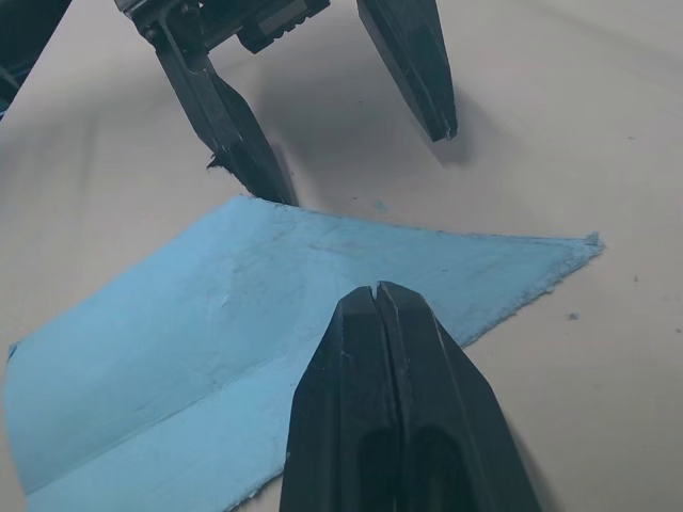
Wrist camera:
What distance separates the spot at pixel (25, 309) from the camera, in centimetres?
14 cm.
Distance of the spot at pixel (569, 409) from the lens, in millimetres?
86 mm.
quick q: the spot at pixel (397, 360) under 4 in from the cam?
Yes.
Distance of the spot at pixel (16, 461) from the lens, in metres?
0.11 m.
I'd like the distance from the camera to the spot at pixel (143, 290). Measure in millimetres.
130 mm.
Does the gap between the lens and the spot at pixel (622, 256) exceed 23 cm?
No.
